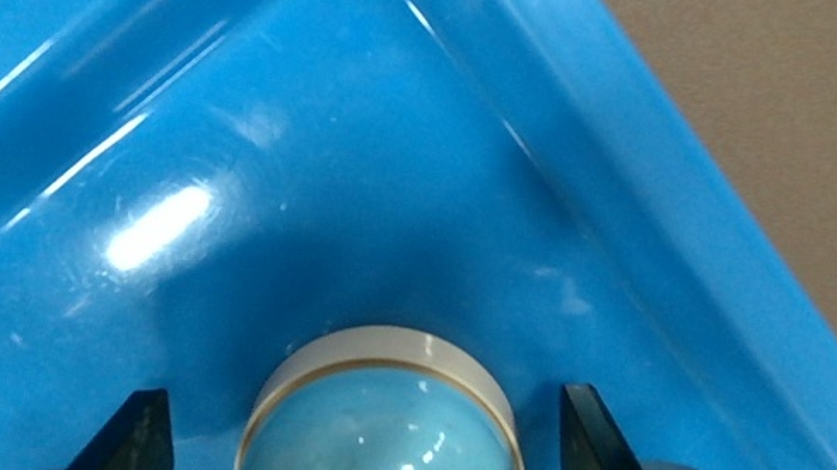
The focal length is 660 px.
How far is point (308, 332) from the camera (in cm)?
14.7
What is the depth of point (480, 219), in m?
0.142
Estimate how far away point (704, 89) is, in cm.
13.9
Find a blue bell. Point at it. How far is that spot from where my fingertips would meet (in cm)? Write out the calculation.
Where the fingertips would meet: at (365, 399), depth ~ 16.4 cm
Blue bell: at (380, 464), depth ~ 11.7 cm
Ahead = object depth - fingertip depth = 11.7 - 16.4 = -4.7 cm
Right of the fingertips ~ 0.6 cm
Down from the fingertips ~ -0.5 cm
Distance = sqrt(ahead**2 + right**2 + down**2) = sqrt((-4.7)**2 + 0.6**2 + (-0.5)**2) = 4.8 cm
